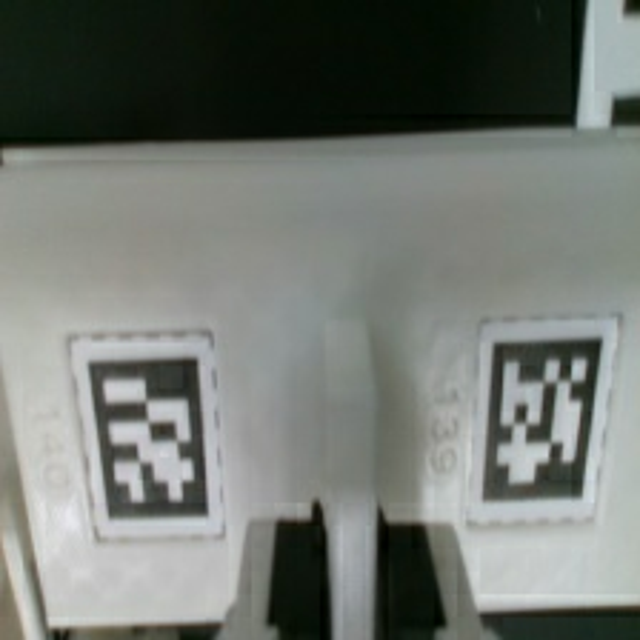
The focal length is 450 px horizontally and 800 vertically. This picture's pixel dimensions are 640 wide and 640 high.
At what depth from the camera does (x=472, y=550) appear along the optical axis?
0.402ft

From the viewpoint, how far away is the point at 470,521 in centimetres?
12.1

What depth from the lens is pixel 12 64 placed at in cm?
13.9
